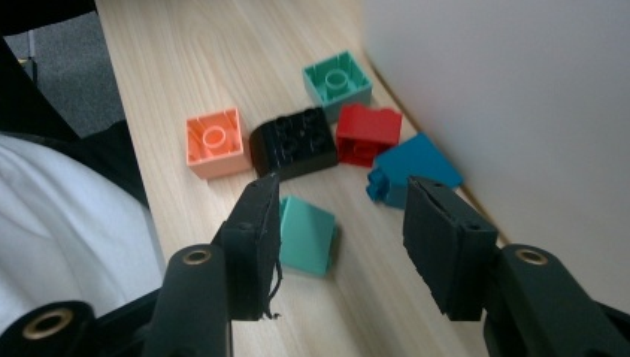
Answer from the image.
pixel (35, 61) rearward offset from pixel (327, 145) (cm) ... 99.4
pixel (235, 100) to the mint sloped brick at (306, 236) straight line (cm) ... 11.6
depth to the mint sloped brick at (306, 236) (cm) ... 15.3
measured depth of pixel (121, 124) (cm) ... 33.3
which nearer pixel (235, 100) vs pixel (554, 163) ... pixel (554, 163)
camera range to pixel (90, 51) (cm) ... 116.3
